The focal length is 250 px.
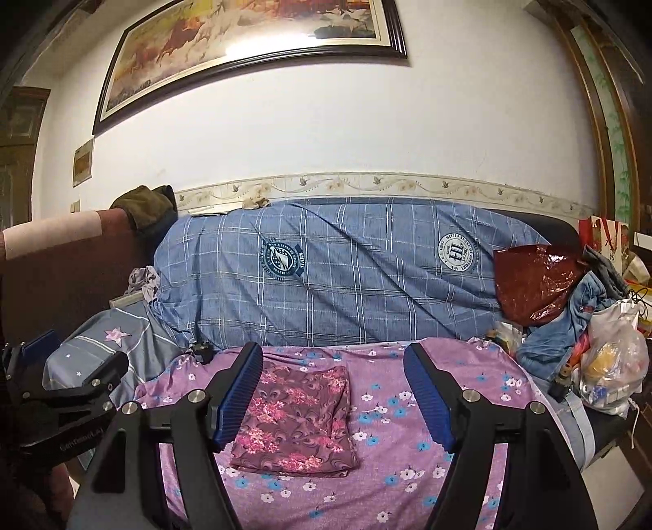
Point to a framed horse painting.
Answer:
[244, 45]

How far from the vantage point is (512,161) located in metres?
0.876

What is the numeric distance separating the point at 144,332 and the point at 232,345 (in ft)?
0.982

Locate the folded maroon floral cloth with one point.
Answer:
(297, 416)

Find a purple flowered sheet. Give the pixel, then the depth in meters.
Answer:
[428,481], 0.290 meters

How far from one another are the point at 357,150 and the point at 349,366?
0.804 m

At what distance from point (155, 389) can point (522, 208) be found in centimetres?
156.2

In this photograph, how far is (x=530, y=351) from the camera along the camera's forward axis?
0.488m

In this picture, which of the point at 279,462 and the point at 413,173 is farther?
the point at 413,173

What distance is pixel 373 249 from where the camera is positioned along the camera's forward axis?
2.348 feet

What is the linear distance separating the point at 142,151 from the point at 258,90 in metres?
0.699

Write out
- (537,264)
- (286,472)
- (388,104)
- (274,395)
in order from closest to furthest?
(286,472), (274,395), (537,264), (388,104)

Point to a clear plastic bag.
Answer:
[616, 358]

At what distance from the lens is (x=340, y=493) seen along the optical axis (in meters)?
0.293

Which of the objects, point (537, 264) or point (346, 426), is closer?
point (346, 426)

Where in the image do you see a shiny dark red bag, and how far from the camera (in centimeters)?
(533,281), 56.5 centimeters

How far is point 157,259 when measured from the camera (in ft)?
2.675

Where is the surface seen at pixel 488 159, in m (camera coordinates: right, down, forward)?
(0.723, -0.550, 0.886)

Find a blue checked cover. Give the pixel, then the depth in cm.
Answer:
[367, 281], 71.6 cm

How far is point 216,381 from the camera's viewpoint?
87 mm

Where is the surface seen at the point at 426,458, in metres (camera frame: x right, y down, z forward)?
(0.168, 0.316, 0.338)

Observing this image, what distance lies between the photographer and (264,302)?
0.735 metres

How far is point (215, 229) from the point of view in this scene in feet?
2.552
